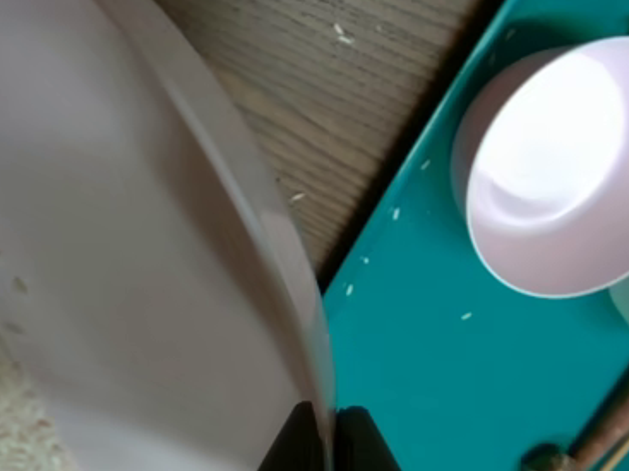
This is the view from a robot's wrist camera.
[request] Please tell me whether the spot at (x=287, y=435) or the spot at (x=237, y=396) is farther from the camera.
[reply] the spot at (x=237, y=396)
[request] So how far away from us is the spot at (x=551, y=132) in this picture?
[reply] 27.2 cm
[request] Tell me the distance from the viewpoint to the spot at (x=149, y=286).
[reply] 12.5 cm
[request] Depth reading at the spot at (x=602, y=363)?
[reply] 36.0 cm
[request] how about the spot at (x=605, y=429), is it farther than 80 cm from the camera
Reply YES or NO.
[reply] NO
